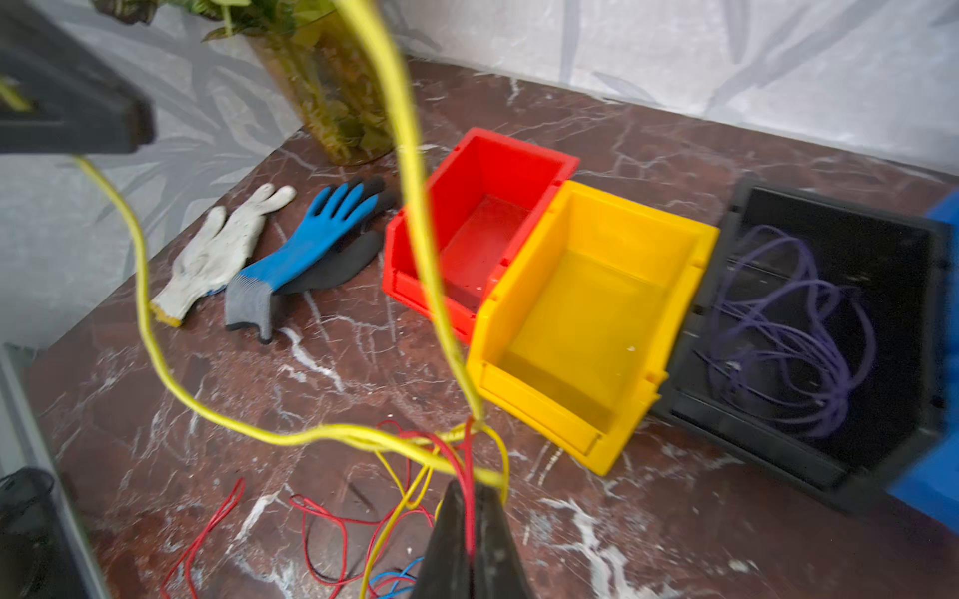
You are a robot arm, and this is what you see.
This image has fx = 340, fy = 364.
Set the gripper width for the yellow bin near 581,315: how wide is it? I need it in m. 0.12 metres
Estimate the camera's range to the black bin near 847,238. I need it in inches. 10 inches
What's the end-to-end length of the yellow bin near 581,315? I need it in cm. 18 centimetres
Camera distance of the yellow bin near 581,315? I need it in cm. 32 centimetres
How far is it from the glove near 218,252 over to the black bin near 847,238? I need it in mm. 629 millimetres
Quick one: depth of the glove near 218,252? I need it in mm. 432 millimetres
